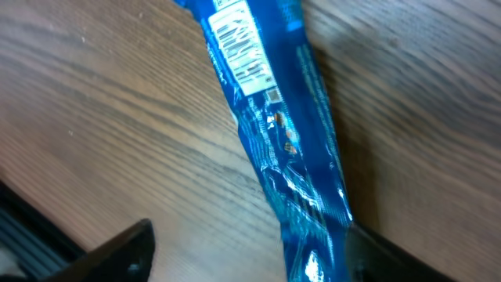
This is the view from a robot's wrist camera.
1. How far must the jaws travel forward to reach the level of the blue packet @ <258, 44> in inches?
1.5
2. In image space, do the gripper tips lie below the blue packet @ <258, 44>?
yes
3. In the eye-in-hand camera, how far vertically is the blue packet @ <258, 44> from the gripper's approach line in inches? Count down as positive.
-2.5
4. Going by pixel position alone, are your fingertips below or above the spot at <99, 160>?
below
